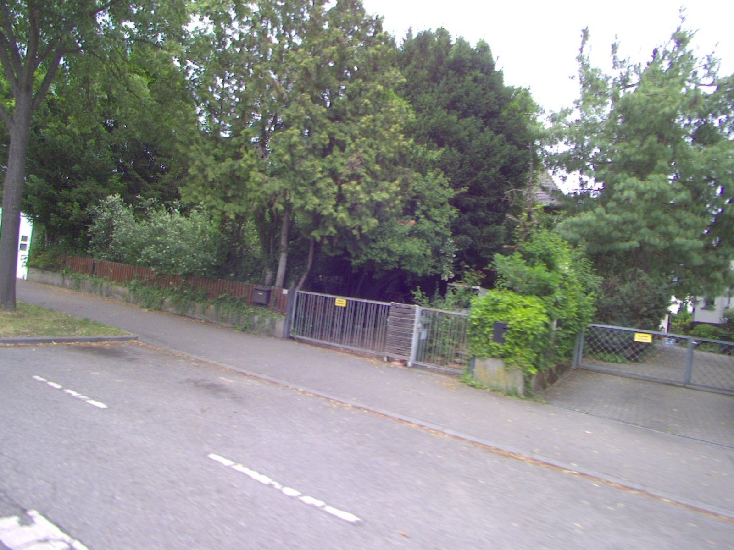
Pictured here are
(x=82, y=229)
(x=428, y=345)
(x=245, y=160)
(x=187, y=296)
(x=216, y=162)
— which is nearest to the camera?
(x=245, y=160)

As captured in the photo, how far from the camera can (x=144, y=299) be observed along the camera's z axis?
41.2ft

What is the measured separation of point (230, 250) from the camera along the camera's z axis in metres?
11.3

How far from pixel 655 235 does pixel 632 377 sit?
14.9ft

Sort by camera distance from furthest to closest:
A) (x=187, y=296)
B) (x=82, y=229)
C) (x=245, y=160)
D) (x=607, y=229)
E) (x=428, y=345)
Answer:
1. (x=82, y=229)
2. (x=607, y=229)
3. (x=187, y=296)
4. (x=428, y=345)
5. (x=245, y=160)

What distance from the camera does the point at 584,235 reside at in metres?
15.1

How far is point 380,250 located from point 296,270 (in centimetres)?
229

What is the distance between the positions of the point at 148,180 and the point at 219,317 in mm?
9488

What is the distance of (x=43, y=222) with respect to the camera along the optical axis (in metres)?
14.5

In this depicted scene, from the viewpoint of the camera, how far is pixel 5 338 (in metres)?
6.58

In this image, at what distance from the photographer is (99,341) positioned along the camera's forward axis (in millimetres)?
7484

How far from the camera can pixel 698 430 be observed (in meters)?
6.86

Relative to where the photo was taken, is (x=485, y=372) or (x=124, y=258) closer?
(x=485, y=372)

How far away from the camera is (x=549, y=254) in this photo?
364 inches

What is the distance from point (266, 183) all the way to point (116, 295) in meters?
7.50

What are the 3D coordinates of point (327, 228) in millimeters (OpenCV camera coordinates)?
(-822, -924, 9370)

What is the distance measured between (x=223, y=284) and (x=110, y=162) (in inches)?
287

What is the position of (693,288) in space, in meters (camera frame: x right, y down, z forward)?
(10.65, 0.44, 15.05)

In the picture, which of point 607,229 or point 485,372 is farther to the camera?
point 607,229

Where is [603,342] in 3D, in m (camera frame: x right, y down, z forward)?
(7.28, 2.00, 14.09)

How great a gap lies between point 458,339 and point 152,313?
7.81 metres

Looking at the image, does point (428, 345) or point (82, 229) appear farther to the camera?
point (82, 229)

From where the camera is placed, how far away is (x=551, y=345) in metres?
8.45
